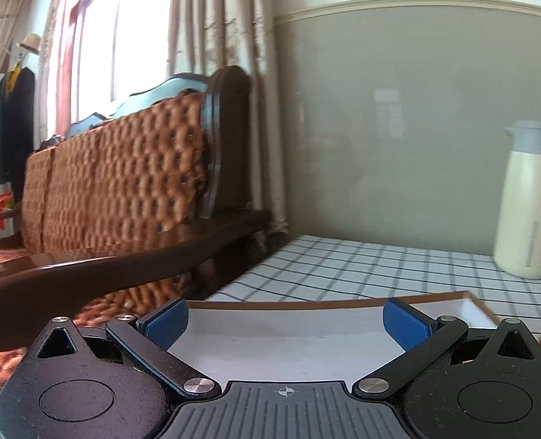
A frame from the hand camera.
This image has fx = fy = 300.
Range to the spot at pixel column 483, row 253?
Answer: I'd estimate 20.0 inches.
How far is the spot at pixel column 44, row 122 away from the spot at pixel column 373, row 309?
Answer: Roughly 73.7 inches.
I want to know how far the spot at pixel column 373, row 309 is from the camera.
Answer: Looks like 11.6 inches.
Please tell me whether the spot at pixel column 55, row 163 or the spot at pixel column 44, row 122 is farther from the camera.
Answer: I'd go with the spot at pixel column 44, row 122.
